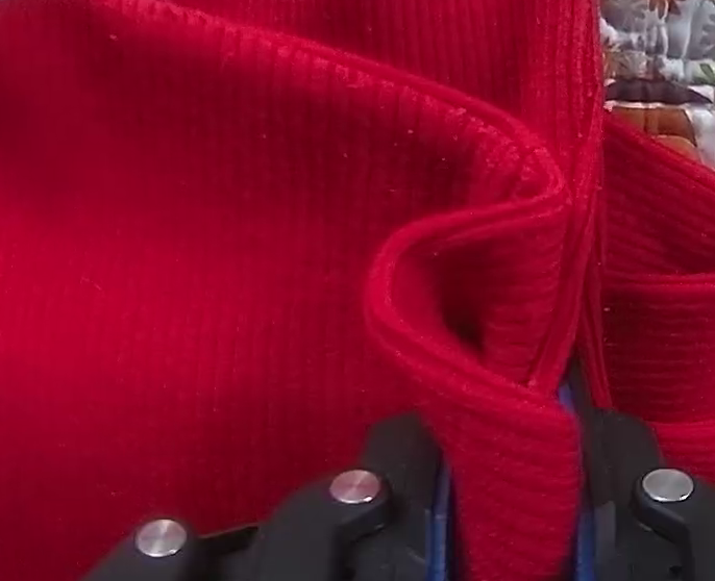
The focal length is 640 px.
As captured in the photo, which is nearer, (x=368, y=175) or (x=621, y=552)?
(x=621, y=552)

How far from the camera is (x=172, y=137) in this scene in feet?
0.418

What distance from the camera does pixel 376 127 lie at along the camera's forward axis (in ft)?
0.372

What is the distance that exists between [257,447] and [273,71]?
72mm

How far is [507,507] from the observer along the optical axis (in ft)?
0.256

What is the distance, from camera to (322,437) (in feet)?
0.398

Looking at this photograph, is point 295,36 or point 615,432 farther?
point 295,36

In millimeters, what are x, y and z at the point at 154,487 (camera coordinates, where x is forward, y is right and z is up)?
(121, -42, -40)

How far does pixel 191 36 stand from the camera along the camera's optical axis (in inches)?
4.75

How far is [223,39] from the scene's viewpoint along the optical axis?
0.119 metres

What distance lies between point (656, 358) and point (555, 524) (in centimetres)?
6.5

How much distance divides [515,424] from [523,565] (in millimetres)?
20

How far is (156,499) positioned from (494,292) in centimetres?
8.0

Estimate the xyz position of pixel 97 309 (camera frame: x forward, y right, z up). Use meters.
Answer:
(0.131, -0.057, -0.006)

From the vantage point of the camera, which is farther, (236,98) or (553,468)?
(236,98)

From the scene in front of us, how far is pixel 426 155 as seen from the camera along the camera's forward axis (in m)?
0.111

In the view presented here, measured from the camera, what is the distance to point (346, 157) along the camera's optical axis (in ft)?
0.385
